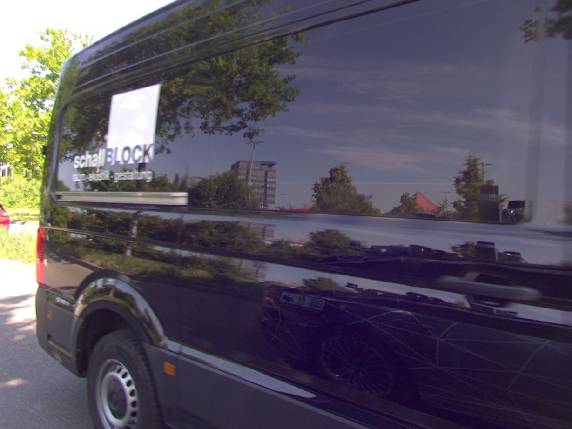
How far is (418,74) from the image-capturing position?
1499 millimetres

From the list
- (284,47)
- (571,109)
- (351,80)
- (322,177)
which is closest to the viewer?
(571,109)

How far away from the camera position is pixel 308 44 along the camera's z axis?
1.83 m

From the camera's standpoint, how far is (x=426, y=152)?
1.52 metres

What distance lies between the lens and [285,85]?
6.08 ft

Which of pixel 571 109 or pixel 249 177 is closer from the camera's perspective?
pixel 571 109

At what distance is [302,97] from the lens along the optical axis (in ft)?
6.04

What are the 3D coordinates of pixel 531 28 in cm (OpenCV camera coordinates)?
(69, -51, 132)

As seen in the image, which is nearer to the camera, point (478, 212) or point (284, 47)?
point (478, 212)

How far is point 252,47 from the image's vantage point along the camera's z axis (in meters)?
1.87

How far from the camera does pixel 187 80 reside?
2.22 m

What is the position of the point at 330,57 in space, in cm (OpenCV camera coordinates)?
(16, -53, 161)

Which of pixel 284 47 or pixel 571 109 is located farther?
pixel 284 47

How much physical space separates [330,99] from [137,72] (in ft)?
4.19

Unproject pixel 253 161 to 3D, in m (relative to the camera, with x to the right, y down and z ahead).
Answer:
(-0.14, -0.22, 1.94)

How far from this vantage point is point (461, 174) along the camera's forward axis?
1.41 meters

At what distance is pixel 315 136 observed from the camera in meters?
1.72

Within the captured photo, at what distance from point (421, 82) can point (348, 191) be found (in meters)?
0.43

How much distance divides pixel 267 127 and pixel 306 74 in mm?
265

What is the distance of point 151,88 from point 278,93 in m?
0.97

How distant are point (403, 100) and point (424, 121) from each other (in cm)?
15

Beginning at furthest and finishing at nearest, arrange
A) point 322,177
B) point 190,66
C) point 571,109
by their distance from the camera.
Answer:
point 190,66 → point 322,177 → point 571,109

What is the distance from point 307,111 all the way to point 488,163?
736 mm
